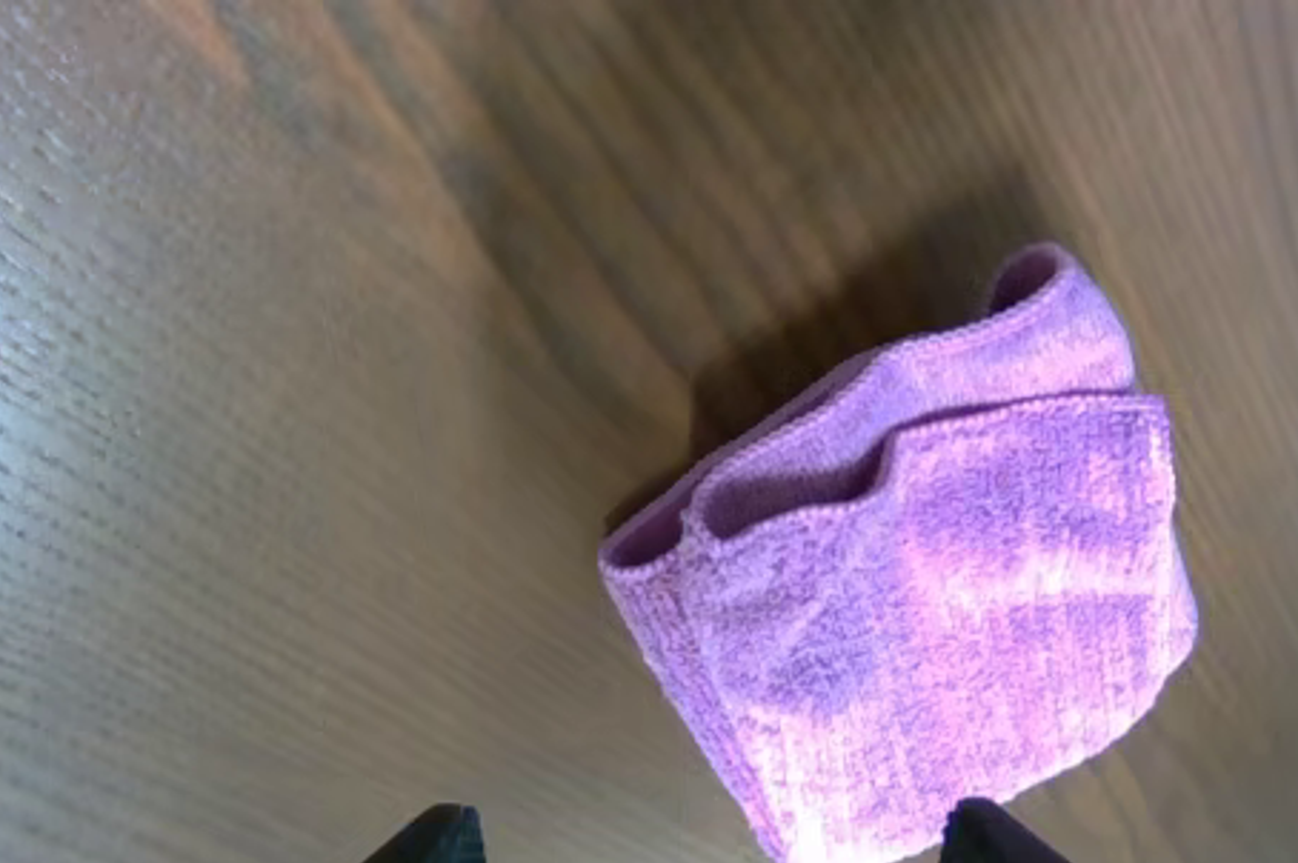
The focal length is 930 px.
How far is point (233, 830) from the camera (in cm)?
20.9
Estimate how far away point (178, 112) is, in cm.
15.8
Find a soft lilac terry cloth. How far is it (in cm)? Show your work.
Location: (902, 590)
Edge pixels: (692, 730), (1168, 434)
Apparent span = √((1168 − 692)² + (730 − 434)²) = 561 px
True span ≈ 13.4 cm
Depth = focal length × true span ÷ apparent span = 930 × 13.4 ÷ 561 = 22.2 cm
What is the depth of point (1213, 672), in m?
0.381
